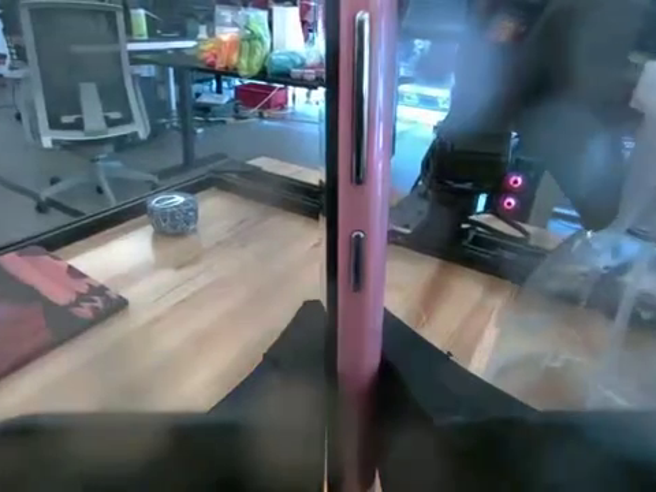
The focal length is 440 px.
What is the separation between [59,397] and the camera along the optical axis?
323 mm

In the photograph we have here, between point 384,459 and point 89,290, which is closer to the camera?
point 384,459

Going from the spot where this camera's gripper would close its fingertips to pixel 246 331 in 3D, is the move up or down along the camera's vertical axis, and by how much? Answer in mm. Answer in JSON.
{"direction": "down", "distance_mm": 62}

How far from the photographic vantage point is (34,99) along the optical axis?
2.419 meters

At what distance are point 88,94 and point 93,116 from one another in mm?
126

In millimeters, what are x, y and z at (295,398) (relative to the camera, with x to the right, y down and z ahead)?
(-5, 21, 61)

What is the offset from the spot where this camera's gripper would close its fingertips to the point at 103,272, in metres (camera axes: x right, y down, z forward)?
(-0.255, 0.010, 0.369)

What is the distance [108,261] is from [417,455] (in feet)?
1.689

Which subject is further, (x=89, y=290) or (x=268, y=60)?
(x=268, y=60)

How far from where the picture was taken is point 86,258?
1.643 ft

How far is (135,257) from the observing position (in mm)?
517

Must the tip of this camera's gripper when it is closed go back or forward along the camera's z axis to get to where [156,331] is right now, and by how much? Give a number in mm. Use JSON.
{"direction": "forward", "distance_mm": 293}

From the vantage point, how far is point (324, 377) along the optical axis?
0.226ft

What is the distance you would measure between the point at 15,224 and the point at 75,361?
7.711ft

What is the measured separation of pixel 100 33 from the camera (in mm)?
2552

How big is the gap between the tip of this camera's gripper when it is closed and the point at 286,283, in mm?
397

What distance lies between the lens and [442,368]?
72 millimetres

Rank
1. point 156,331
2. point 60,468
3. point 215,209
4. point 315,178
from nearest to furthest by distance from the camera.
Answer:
point 60,468, point 156,331, point 215,209, point 315,178

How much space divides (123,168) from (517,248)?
113.35 inches

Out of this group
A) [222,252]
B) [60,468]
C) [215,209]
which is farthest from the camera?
[215,209]

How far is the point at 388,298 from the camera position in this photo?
495mm

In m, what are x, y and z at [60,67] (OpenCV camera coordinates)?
(-1.519, -1.013, 2.422)

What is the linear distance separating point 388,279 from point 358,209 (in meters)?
0.469

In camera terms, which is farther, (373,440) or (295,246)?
(295,246)

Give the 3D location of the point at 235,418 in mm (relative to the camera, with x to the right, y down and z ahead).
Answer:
(-7, 14, 34)

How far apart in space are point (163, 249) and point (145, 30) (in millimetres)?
2984

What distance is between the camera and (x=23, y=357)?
1.146 feet
